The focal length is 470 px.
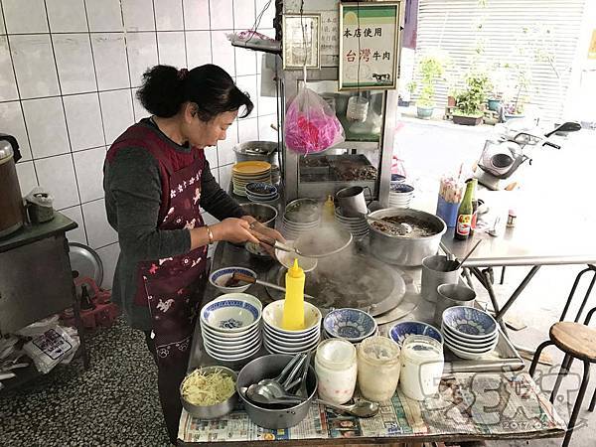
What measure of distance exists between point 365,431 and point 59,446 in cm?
212

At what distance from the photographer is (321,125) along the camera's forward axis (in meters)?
2.35

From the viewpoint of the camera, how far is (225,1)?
4.06 metres

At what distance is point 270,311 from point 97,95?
259 cm

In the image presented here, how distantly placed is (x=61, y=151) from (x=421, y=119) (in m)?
8.58

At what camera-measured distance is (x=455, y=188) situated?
275cm

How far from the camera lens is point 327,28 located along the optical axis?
2328mm

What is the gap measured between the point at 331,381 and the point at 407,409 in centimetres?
27

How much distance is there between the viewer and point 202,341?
1845 millimetres

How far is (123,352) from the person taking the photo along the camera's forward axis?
3471 millimetres

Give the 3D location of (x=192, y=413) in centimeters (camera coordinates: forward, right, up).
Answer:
(147, -33, -59)

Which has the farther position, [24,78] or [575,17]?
[575,17]

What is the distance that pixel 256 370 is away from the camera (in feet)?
5.22

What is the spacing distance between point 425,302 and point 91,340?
2.69 m

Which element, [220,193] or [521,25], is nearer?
[220,193]

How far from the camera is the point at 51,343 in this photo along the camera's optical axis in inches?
126

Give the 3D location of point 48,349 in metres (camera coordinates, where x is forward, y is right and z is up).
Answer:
(3.15, -1.67, -0.84)

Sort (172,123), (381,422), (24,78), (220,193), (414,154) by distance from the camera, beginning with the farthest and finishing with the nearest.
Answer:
1. (414,154)
2. (24,78)
3. (220,193)
4. (172,123)
5. (381,422)

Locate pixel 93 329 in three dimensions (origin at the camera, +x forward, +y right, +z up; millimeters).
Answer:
(3680, -1591, -824)

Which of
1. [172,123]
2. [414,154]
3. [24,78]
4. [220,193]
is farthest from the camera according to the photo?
[414,154]

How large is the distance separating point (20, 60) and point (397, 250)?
2.76 meters

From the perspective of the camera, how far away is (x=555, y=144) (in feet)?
14.8

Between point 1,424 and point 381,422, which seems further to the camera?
point 1,424
